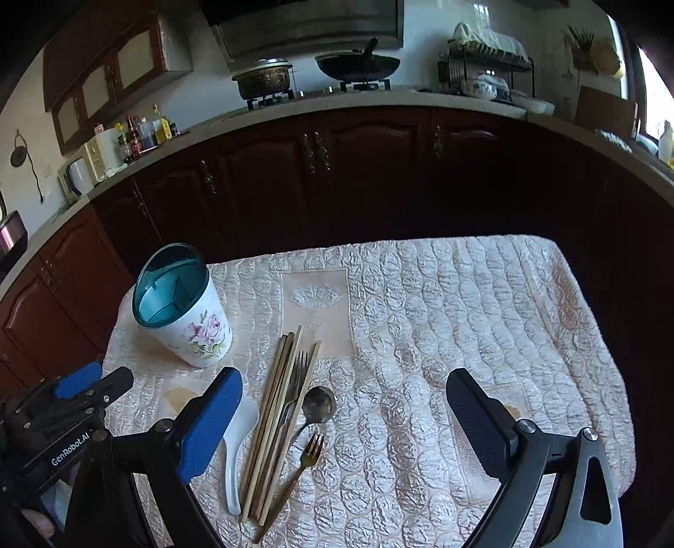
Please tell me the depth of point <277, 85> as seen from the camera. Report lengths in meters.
Looks like 0.752 meters.
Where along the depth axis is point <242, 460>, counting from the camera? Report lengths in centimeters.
Looks like 23.6 centimeters.
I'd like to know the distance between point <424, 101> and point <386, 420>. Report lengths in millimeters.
It comes to 884 millimeters.
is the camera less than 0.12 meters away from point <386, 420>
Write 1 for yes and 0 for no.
0
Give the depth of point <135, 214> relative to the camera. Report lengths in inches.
Around 35.3 inches.
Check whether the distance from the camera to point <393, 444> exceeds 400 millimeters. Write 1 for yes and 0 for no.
0
